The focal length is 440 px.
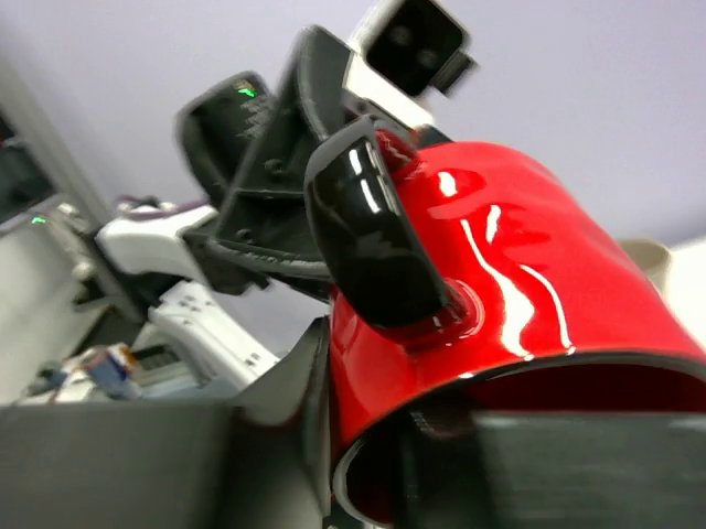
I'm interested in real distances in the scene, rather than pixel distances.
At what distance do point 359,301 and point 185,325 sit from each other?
0.462 m

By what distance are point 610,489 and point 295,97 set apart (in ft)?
0.545

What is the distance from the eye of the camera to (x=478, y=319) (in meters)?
0.080

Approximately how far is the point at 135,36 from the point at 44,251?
2.697 metres

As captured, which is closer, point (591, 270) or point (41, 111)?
point (591, 270)

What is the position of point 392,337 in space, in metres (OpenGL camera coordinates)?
(0.006, -0.012, -0.082)

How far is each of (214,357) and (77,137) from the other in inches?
15.57

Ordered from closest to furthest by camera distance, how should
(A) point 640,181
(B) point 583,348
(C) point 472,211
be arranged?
1. (B) point 583,348
2. (C) point 472,211
3. (A) point 640,181

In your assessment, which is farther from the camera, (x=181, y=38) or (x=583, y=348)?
(x=181, y=38)

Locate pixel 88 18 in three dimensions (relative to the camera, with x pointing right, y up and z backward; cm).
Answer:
(-34.6, 32.2, -54.4)

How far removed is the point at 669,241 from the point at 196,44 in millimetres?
829

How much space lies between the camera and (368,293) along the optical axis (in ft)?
0.252

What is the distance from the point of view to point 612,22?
0.583 meters

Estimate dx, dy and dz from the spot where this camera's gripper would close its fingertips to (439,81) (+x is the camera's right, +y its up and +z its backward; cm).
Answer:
(4.2, 11.7, -7.4)

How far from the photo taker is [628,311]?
0.263ft

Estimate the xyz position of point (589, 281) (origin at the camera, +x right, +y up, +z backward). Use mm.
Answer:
(45, -2, -84)

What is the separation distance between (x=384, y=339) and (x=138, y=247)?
0.387 meters

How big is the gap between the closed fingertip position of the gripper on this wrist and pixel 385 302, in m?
0.074

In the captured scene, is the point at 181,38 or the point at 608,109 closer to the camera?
the point at 181,38

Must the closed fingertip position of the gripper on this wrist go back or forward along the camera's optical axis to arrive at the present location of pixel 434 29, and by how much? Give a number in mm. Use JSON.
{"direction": "forward", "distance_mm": 60}

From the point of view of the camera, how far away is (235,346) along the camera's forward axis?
0.504 metres

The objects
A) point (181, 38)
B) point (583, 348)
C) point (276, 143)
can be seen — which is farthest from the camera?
point (181, 38)

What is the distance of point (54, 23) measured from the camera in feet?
1.789

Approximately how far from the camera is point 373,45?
0.214 meters

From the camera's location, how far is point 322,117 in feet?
0.511

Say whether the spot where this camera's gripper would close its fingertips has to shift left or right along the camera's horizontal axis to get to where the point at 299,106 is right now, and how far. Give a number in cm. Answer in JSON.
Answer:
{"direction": "left", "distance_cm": 2.2}

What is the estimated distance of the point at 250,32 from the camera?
0.564 metres
